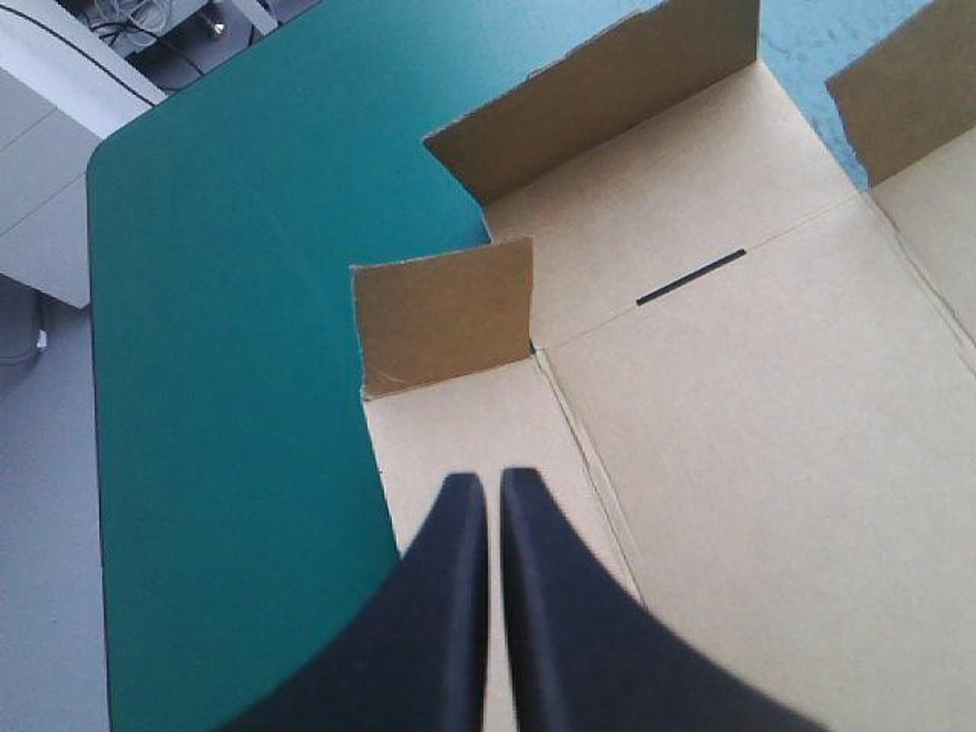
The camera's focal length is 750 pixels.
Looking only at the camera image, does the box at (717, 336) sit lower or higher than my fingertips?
higher

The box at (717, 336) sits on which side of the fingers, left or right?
right

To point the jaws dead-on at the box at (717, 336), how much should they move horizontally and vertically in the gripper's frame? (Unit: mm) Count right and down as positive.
120, 67

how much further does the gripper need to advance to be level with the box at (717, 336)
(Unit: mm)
253

